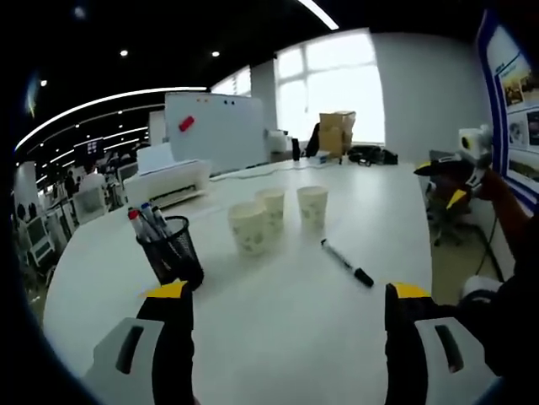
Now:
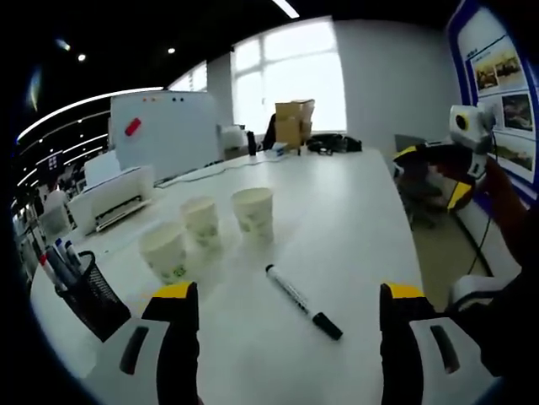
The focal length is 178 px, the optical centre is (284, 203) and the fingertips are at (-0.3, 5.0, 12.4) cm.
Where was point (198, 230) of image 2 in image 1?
[272, 212]
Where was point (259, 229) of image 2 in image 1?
[317, 216]
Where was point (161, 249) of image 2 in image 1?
[251, 218]
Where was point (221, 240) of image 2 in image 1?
[284, 223]
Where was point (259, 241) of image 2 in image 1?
[314, 226]
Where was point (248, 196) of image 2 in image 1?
[310, 190]
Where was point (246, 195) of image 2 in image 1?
[308, 189]
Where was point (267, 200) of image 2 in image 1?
[325, 194]
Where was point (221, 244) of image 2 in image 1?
[284, 226]
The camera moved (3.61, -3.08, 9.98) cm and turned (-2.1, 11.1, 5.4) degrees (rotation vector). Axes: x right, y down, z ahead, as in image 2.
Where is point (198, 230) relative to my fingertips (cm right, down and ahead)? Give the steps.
In image 1: (272, 212)
Lens distortion: too large to triangulate
Depth ≈ 26.0 cm
Right of the camera ≈ -13.9 cm
Down from the camera ≈ 4.4 cm
From the fingertips = (right, down, depth) − fingertips = (-13.9, 4.4, 26.0) − (-0.3, 5.0, 12.4) = (-13.6, -0.6, 13.6) cm
Between the fingers? no
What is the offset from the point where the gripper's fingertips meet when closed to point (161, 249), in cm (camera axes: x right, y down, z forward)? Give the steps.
In image 1: (251, 218)
Lens distortion: too large to triangulate
Depth ≈ 16.1 cm
Right of the camera ≈ -14.0 cm
Down from the camera ≈ 5.2 cm
From the fingertips = (right, down, depth) − fingertips = (-14.0, 5.2, 16.1) − (-0.3, 5.0, 12.4) = (-13.7, 0.2, 3.7) cm
Between the fingers? no
